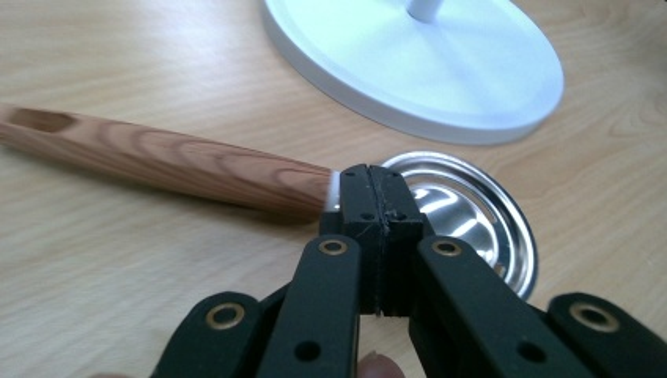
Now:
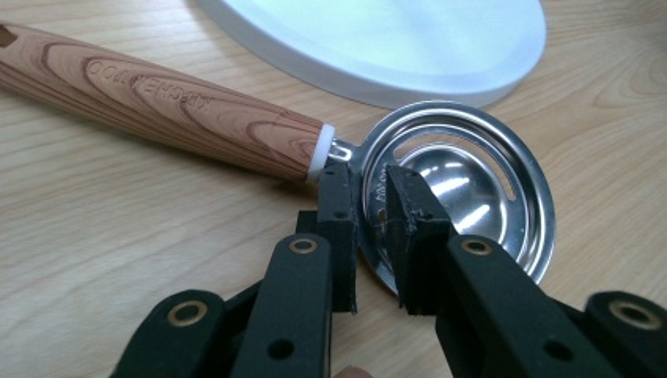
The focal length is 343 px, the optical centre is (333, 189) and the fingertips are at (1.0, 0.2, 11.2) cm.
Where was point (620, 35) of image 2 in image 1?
[626, 74]
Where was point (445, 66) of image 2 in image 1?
[485, 107]
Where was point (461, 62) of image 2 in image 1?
[498, 102]
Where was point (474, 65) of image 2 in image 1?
[508, 105]
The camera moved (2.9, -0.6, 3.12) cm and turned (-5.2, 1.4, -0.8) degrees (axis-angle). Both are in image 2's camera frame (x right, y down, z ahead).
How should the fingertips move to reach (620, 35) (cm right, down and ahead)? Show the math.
Match in image 1: (626, 74)
Lens distortion: small
Without the rotation = (626, 74) rotated by (5.2, -1.4, 0.8) degrees = (623, 45)
Parallax in y = 45 - 35 = 10 px
Pixels from centre = 45 - 189 = -144 px
Depth = (focal length × move down - pixels from centre × move ahead) / parallax = (343 × (-0.6) - (-144) × 3.12) / 10 = (-205.8 - (-449.28)) / 10 = 243.48 / 10 = 24.3 cm
Right of the camera ≈ 20.6 cm
Down from the camera ≈ -11.0 cm
From the fingertips = (right, down, depth) - fingertips = (20.6, -11.0, 24.3) - (1.0, 0.2, 11.2) = (19.6, -11.2, 13.1) cm
Would the fingertips close on that exact spot? no
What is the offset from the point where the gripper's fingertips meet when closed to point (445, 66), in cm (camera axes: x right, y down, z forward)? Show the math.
Match in image 1: (485, 107)
Lens distortion: small
Without the rotation = (485, 107) rotated by (5.2, -1.4, 0.8) degrees = (480, 76)
Parallax in x = 480 - 445 = 35 px
Pixels from centre = 480 - 333 = 147 px
Depth = (focal length × move right - pixels from centre × move ahead) / parallax = (343 × 2.9 - 147 × 3.12) / 35 = (994.7 - 458.64) / 35 = 536.06 / 35 = 15.3 cm
Right of the camera = (x - centre x) × depth / focal length = (445 - 333) × 15.3 / 343 = 5.0 cm
Down from the camera = (y - centre y) × depth / focal length = (66 - 189) × 15.3 / 343 = -5.5 cm
From the fingertips = (right, down, depth) - fingertips = (5.0, -5.5, 15.3) - (1.0, 0.2, 11.2) = (4.0, -5.7, 4.1) cm
Would the fingertips close on that exact spot? no
